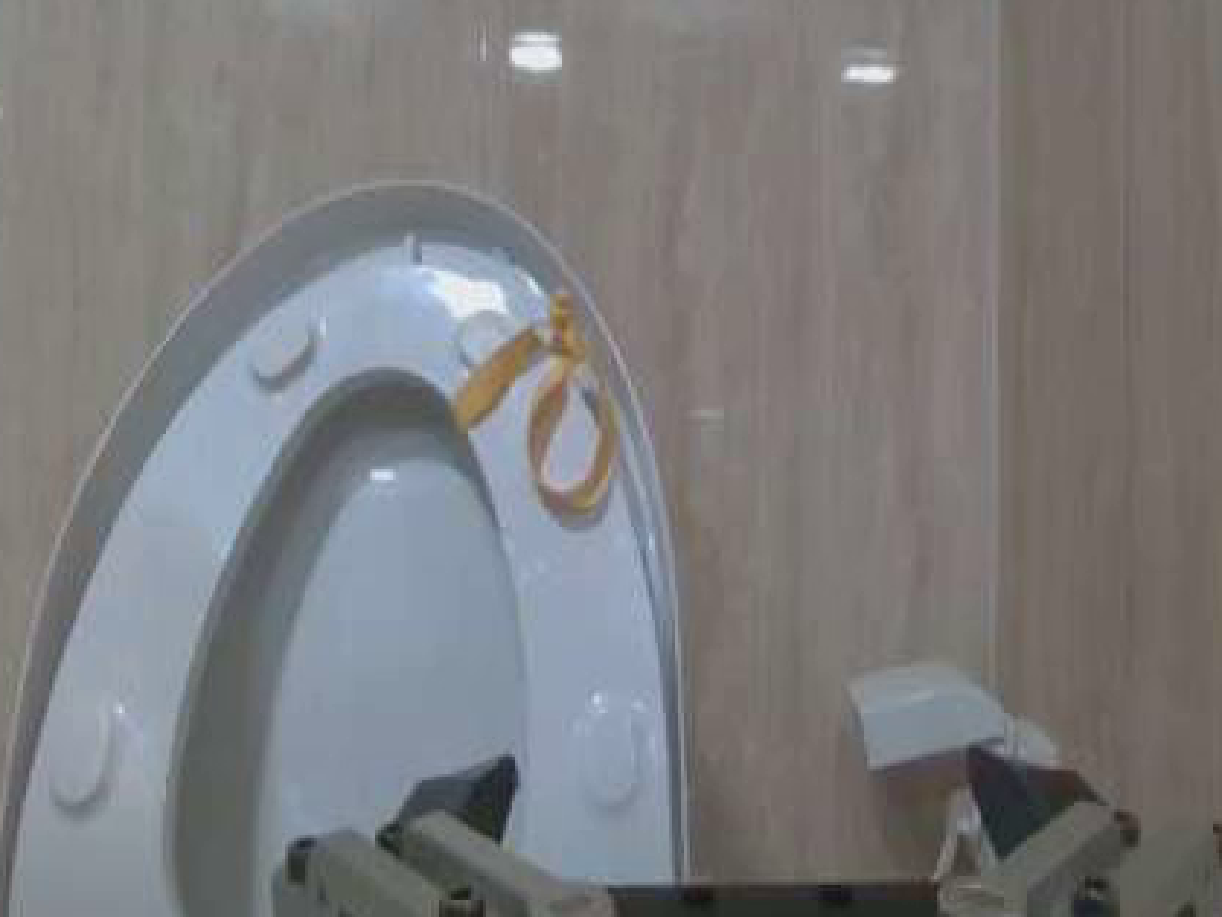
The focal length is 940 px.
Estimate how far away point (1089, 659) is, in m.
0.653
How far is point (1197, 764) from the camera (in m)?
0.508
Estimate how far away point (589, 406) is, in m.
0.573
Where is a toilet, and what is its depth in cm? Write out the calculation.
Location: (324, 598)
Edges: (25, 678), (679, 691)
Size in pixels = sqrt((679 - 25)^2 + (691 - 678)^2) = 654 px
True size: about 38.3 cm
Depth = focal length * true size / size in pixels = 940 * 38.3 / 654 = 55.0 cm
